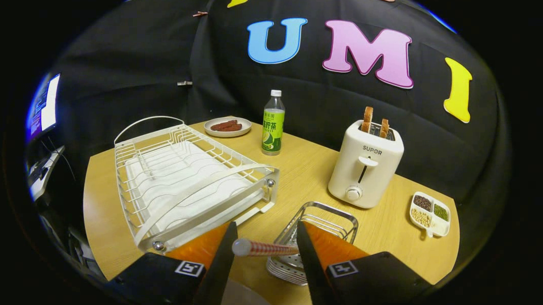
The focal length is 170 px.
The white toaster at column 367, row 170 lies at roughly 25.8 centimetres from the camera.
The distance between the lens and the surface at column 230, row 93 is 85.6 centimetres.
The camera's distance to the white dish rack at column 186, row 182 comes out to 33.0 centimetres.
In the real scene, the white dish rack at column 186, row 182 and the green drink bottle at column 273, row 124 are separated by 27.3 centimetres, point to point.
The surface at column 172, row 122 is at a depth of 94.0 centimetres.
